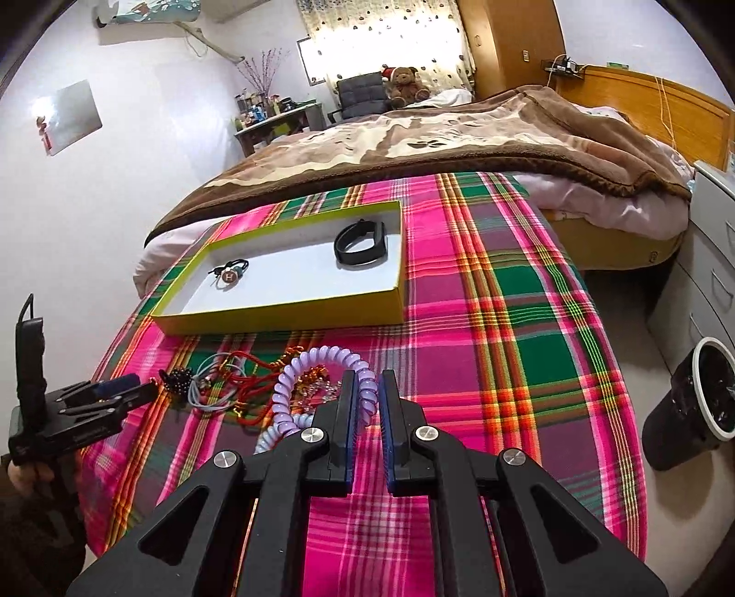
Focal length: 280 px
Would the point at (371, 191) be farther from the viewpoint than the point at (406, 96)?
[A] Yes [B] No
B
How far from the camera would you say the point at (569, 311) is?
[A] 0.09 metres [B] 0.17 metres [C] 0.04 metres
B
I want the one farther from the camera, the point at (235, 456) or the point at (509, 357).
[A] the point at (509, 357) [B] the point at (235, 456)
A
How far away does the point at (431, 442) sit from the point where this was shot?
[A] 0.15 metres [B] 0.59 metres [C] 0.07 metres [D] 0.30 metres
C
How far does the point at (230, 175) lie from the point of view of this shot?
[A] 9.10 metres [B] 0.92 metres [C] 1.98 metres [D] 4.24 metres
B
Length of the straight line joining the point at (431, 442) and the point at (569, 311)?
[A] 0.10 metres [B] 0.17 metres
B
